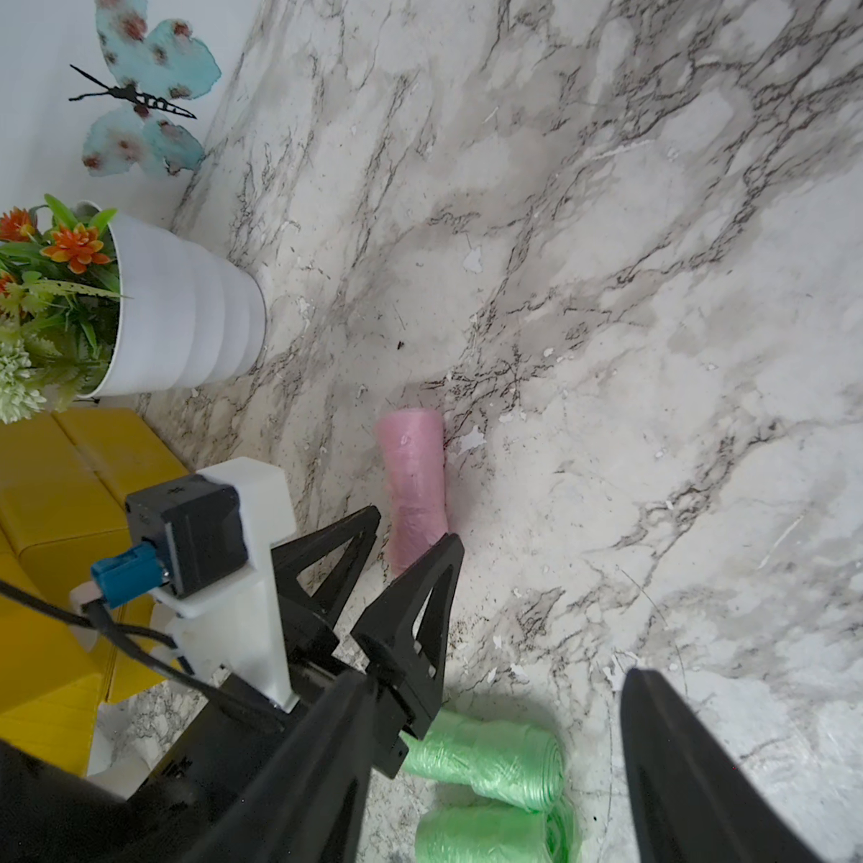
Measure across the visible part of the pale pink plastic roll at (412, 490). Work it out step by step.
Physical size ≈ 3.6 cm
Opposite edges: (388, 493), (445, 488)
Size in pixels = sqrt((445 - 388)^2 + (493 - 488)^2) = 57 px
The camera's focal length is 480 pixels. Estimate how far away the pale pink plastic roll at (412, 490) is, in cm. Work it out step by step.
Distance = focal length * physical size / size in pixels = 480 * 3.6 / 57 = 30.3 cm
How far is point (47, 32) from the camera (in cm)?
35.2
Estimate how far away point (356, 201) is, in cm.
36.2
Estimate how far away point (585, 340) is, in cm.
27.5
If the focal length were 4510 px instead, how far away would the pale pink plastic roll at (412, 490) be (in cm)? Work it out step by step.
Distance = focal length * physical size / size in pixels = 4510 * 3.6 / 57 = 284.8 cm
